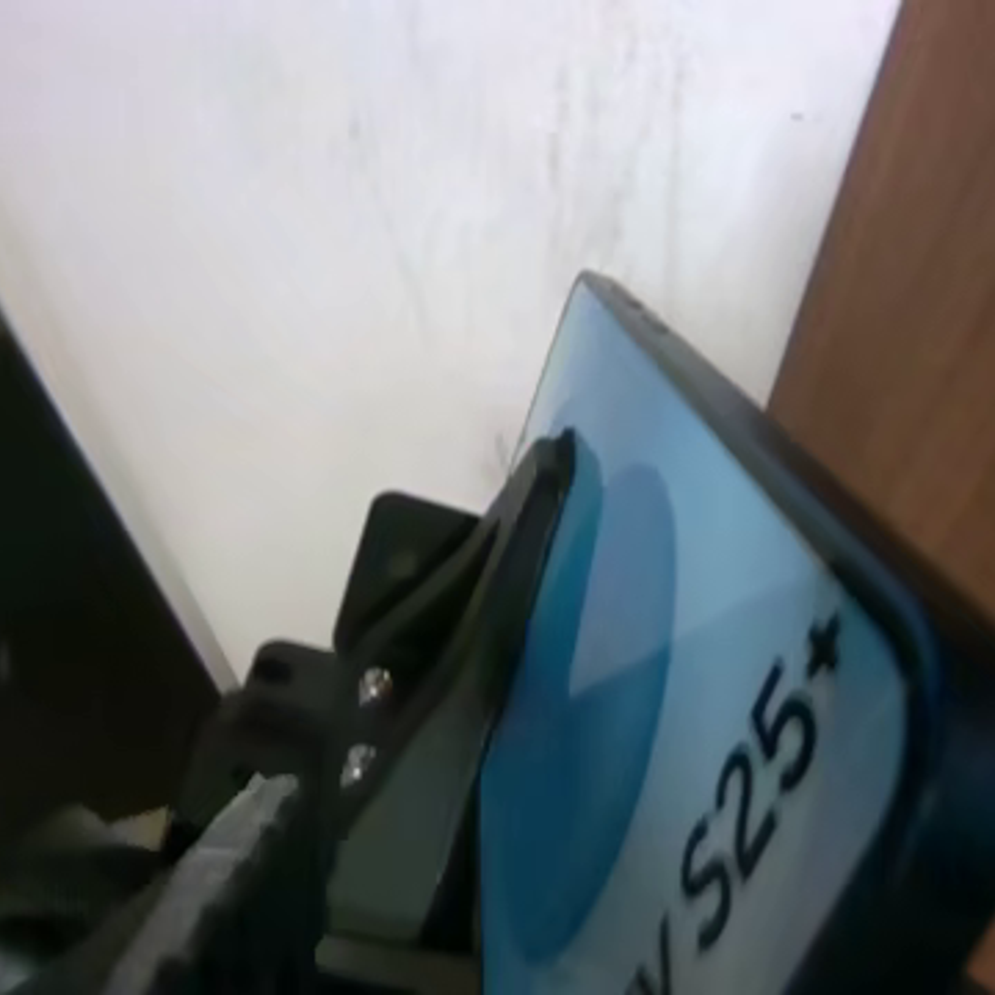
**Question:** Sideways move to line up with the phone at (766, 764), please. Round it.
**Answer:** Right 2 cm

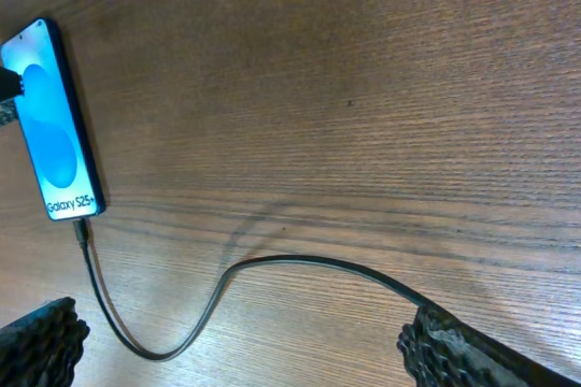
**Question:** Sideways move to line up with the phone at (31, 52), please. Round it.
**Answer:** Left 18 cm

